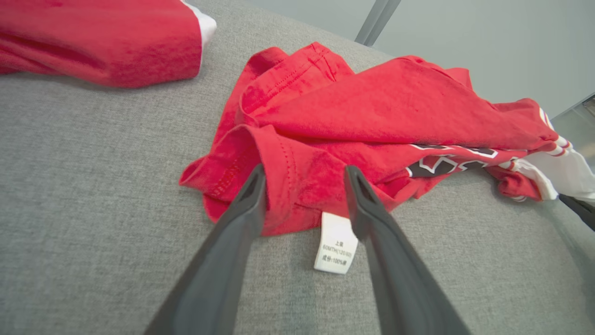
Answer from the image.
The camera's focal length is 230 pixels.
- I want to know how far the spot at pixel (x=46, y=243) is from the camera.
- Depth: 8.9 centimetres.
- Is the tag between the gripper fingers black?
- No, the tag is white with dark printing on it.
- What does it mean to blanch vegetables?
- Boil them briefly, then cool them in ice water.
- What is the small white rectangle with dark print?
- It looks like a label attached to the red garment.
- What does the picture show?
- A gripper's two dark fingers reach toward a crumpled red garment with a white tag on a grey fabric surface, with more red cloth at the upper left.
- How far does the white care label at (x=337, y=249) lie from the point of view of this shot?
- I'd say 12.4 centimetres.
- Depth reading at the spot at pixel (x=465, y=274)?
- 16.0 centimetres from the camera.
